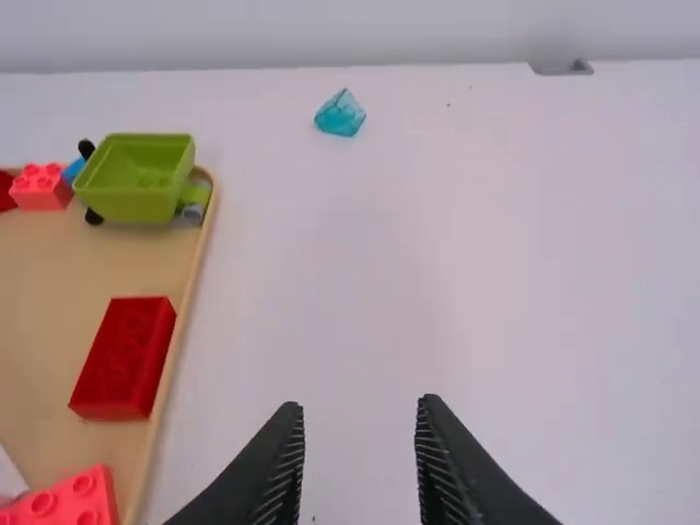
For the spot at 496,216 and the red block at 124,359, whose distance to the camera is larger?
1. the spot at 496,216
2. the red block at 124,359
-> 1
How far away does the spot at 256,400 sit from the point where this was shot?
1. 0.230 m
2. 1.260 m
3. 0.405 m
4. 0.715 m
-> 1
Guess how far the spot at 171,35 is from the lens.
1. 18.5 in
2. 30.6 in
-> 1
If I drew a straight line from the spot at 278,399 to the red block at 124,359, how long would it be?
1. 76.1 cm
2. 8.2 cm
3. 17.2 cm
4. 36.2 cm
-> 2
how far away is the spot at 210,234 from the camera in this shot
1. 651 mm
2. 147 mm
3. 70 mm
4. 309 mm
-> 4
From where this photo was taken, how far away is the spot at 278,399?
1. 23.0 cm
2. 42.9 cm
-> 1
